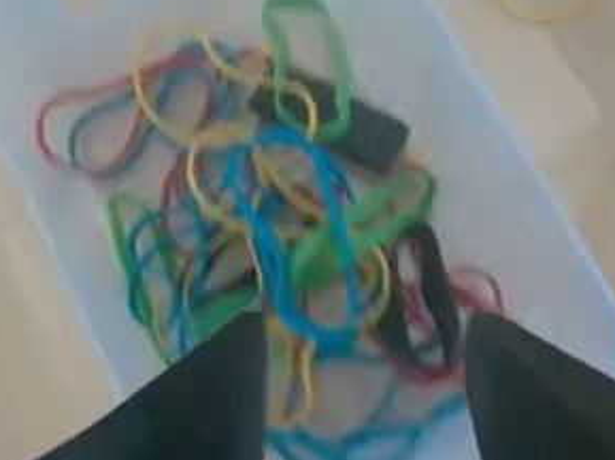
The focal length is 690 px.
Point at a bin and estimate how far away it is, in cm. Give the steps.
Pixel: (39, 11)
Edge pixels: (89, 326), (488, 97)
Size in pixels = √((488 - 89)² + (326 - 97)²) = 460 px
Real size ≈ 18.2 cm
Distance = focal length × real size / size in pixels = 690 × 18.2 / 460 = 27.3 cm
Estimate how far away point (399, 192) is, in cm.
24.9
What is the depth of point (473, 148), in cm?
27.2
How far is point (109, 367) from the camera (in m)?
0.266
